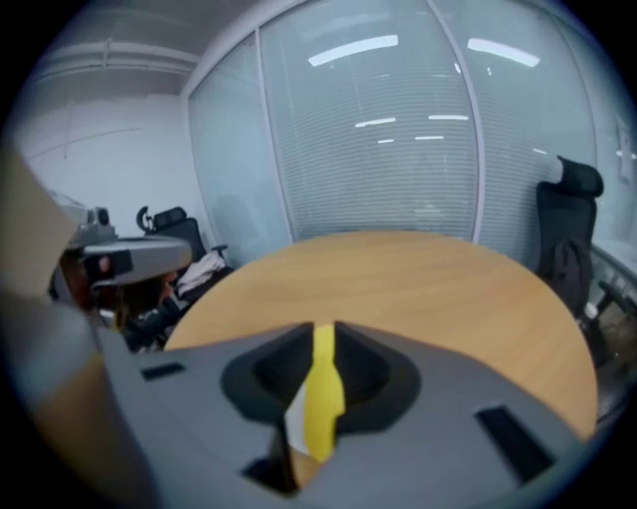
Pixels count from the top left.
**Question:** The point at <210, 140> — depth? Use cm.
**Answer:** About 95.4 cm.

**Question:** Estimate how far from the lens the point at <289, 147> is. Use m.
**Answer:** The camera is 0.760 m from the point at <289, 147>.

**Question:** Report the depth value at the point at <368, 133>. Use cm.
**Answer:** About 57.4 cm.

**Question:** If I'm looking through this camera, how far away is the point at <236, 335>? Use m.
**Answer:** Its depth is about 0.255 m.

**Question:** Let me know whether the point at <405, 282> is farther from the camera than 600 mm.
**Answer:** Nope

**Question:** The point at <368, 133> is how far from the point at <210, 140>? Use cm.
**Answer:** approx 132.3 cm

